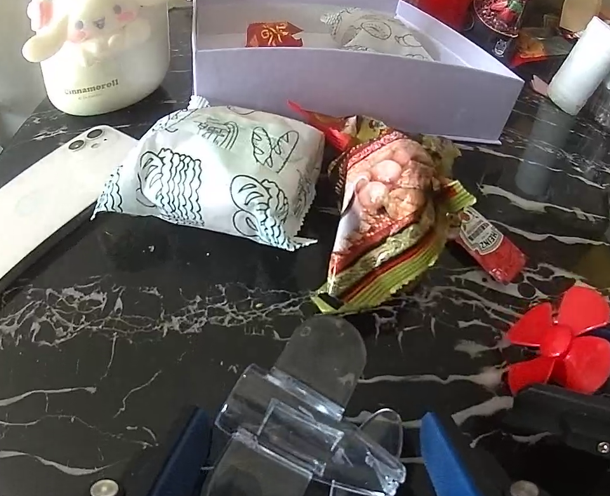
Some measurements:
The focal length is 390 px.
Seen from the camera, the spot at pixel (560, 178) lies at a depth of 26.2 cm.
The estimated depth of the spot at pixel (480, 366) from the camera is 14.4 cm.
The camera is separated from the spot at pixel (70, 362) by 12.6 cm.
